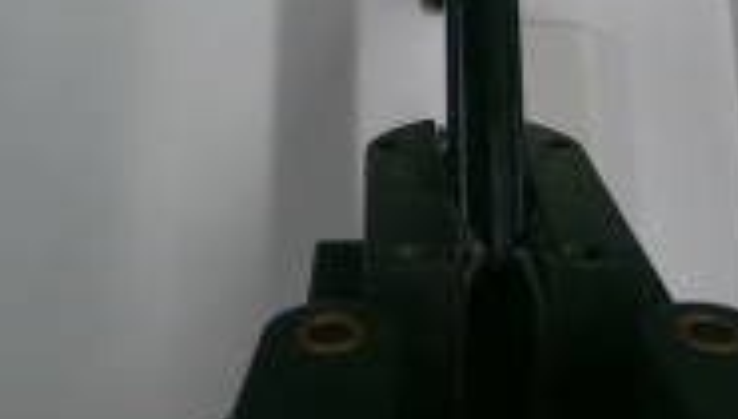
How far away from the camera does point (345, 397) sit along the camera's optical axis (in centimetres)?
6.6

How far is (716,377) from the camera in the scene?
68mm

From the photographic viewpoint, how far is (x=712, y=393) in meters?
0.066

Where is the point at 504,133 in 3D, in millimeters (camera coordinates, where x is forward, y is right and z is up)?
(92, 14, 8)

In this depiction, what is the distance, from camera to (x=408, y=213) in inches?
3.55

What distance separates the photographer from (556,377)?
0.082 meters

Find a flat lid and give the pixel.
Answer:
[109, 61]

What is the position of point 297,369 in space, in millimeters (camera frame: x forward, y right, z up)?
(69, -6, -12)

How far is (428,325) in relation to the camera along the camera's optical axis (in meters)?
0.081

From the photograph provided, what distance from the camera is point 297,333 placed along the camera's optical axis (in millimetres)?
74

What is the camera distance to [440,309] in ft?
0.267
